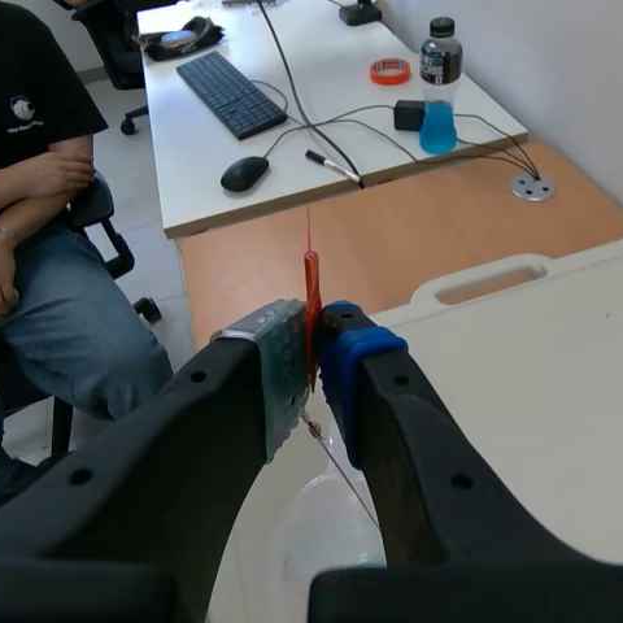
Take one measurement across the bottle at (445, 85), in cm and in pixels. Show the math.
Physical size ≈ 5.5 cm
Endpoints: (425, 85), (457, 85)
Size in the image = 457 − 425 = 32 px
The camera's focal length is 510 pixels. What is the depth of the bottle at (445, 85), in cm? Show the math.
Depth = focal length × physical size ÷ size in the image = 510 × 5.5 ÷ 32 = 87.7 cm
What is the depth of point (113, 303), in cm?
101.2
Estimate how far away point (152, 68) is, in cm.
127.6
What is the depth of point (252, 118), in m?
1.05
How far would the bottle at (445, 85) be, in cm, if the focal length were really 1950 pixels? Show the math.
Depth = focal length × physical size ÷ size in the image = 1950 × 5.5 ÷ 32 = 335.2 cm
